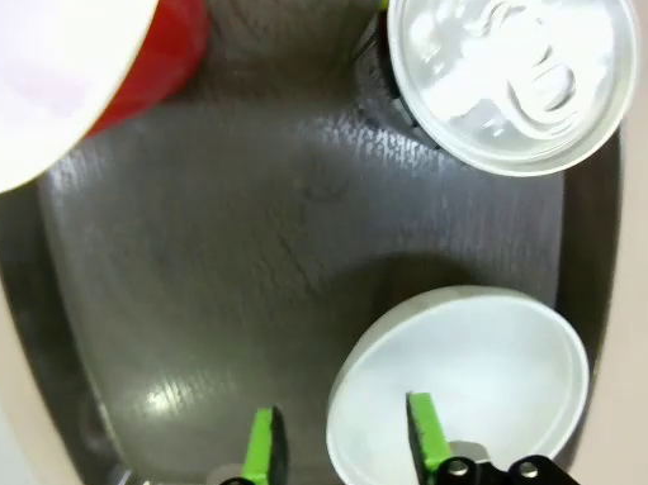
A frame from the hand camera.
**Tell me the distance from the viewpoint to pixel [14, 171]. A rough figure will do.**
It's roughly 3 in from the lens.

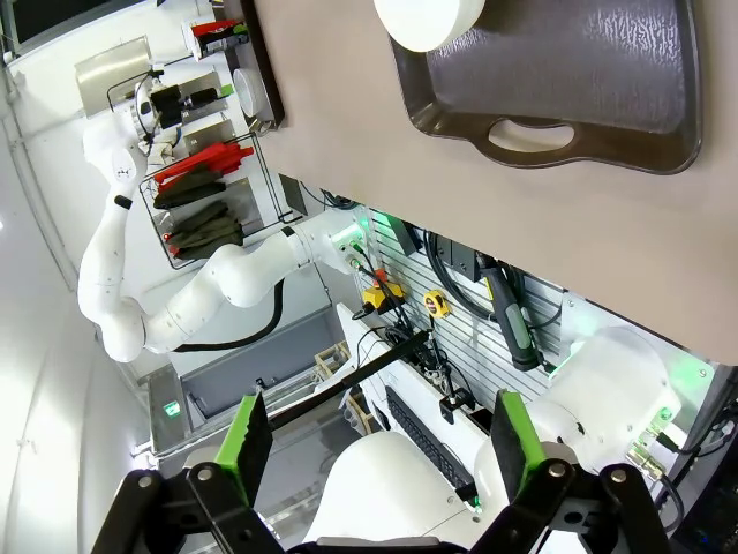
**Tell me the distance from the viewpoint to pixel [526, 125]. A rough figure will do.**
It's roughly 12 in from the lens.

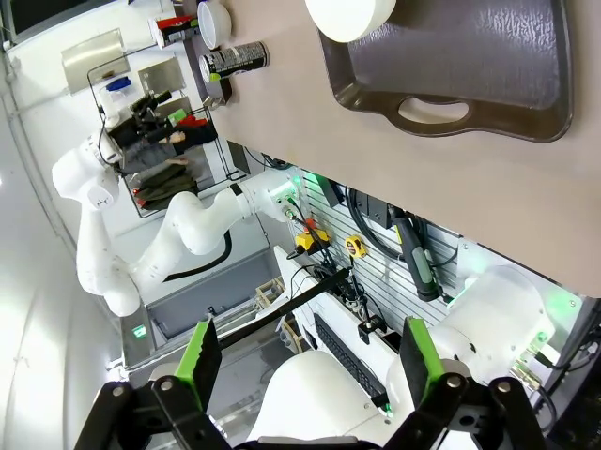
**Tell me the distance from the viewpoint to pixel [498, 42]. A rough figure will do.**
It's roughly 8 in from the lens.

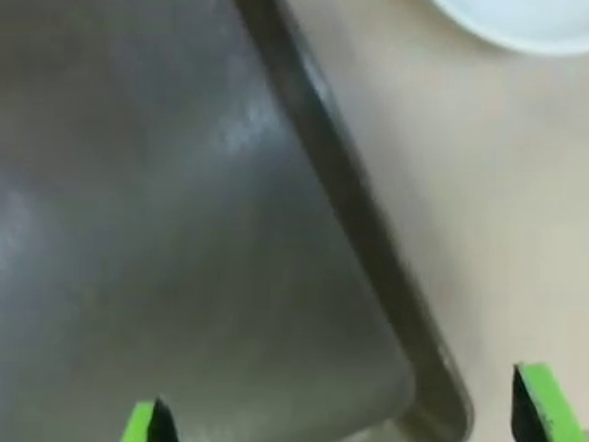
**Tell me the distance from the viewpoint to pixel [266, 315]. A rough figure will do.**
It's roughly 10 in from the lens.

